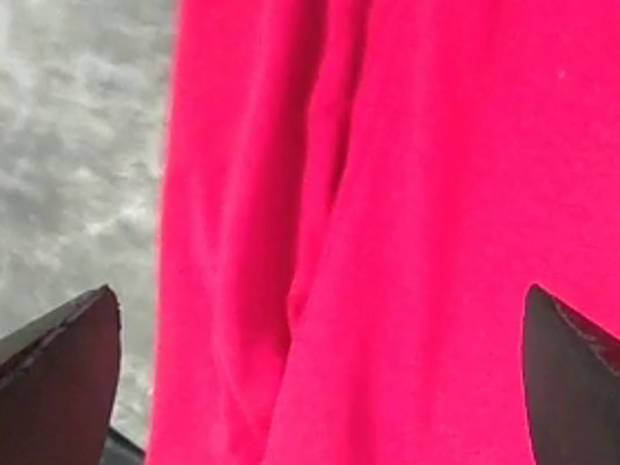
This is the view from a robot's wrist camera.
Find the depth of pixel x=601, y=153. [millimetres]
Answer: I'd estimate 238 mm.
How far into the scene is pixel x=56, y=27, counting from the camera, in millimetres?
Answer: Somewhere near 362 mm.
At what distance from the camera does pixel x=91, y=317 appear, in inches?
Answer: Its depth is about 5.3 in.
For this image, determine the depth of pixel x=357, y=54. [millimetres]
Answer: Depth: 276 mm.
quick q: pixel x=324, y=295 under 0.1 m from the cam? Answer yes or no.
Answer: No
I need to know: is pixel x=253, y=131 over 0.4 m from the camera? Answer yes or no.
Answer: No
